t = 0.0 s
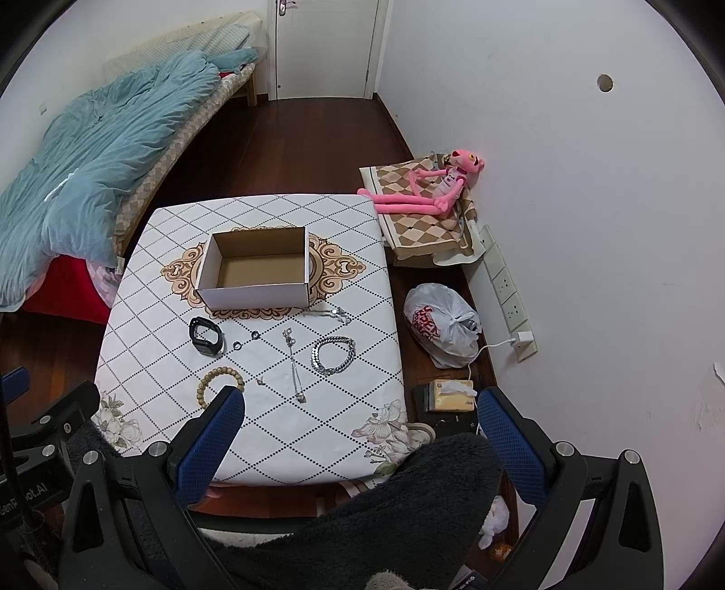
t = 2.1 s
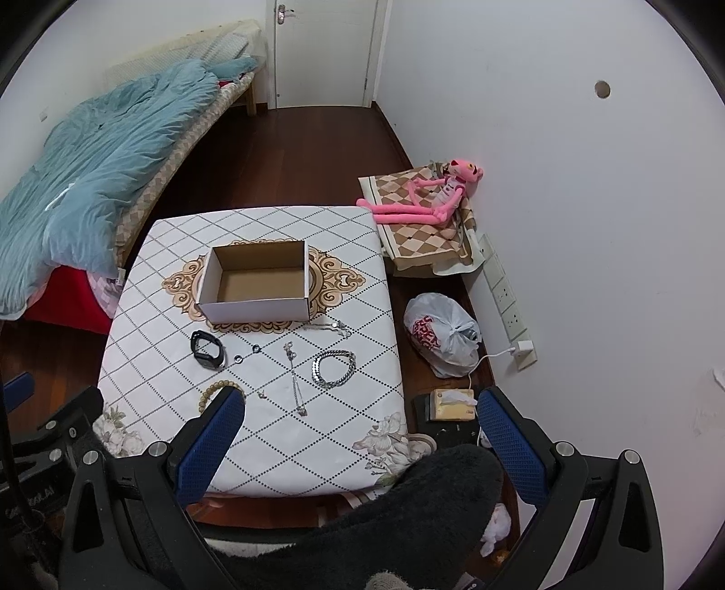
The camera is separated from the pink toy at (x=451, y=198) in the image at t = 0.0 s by eighty-one centimetres.
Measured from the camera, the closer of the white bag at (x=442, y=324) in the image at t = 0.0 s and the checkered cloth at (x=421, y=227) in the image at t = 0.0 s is the white bag.
